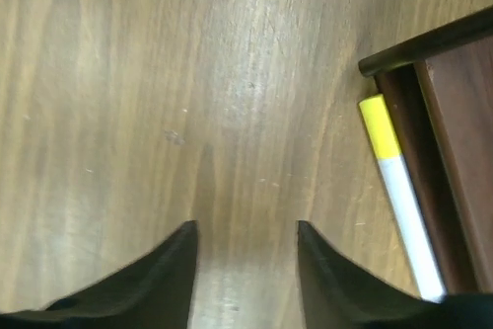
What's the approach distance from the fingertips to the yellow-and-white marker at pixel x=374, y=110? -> 2.5 inches
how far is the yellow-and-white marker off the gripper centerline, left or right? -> Right 2.4 inches
